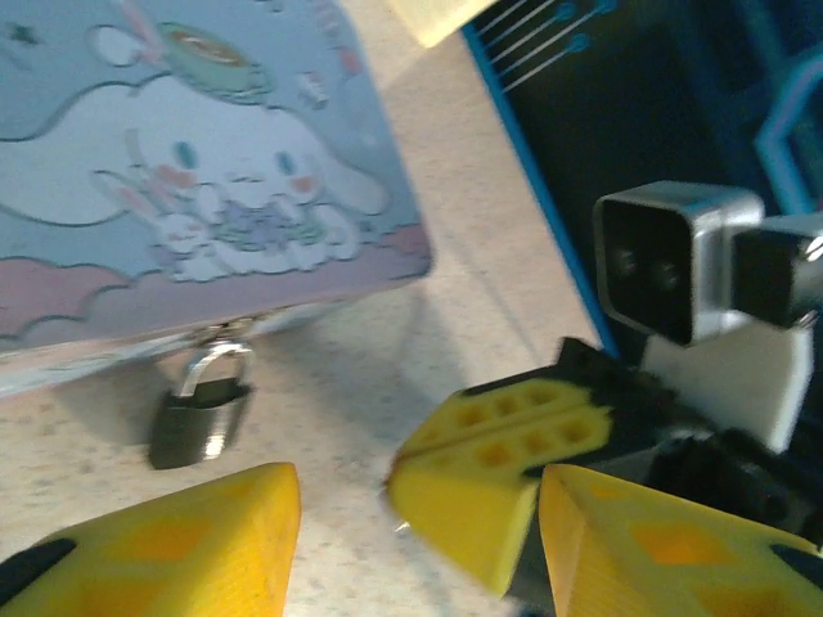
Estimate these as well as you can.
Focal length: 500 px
**In what sideways direction, relative to this photo, does the small dark padlock at column 199, row 417 have to be moved to line up with the gripper?
Options: right | left**
right

**Quick check: if the gripper pushes 0.094 m straight ahead, do the fingertips go beyond the pale cartoon tin box at column 193, row 180?
Options: No | Yes**
Yes

**In this view, is the pale cartoon tin box at column 193, row 180 located to the left of the fingertips?
Options: No | Yes**
Yes

**If the pale cartoon tin box at column 193, row 180 were slid to the small dark padlock at column 199, row 417, which way would it move in the image, down or up?
Options: down | up**
down

